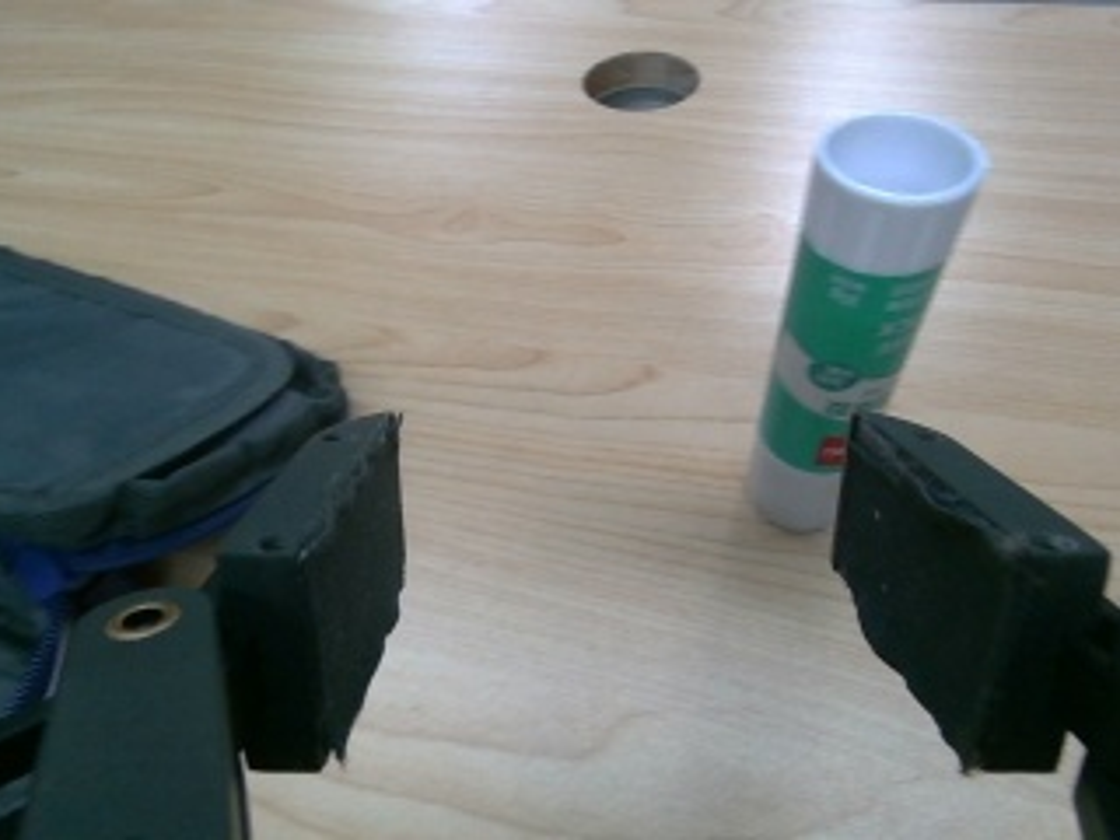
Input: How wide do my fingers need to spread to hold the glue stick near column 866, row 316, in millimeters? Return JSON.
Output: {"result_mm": 24}
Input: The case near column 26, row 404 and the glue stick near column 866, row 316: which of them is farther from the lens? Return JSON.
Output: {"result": "case"}
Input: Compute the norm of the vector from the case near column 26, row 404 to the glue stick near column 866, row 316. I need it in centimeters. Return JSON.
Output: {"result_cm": 18.9}
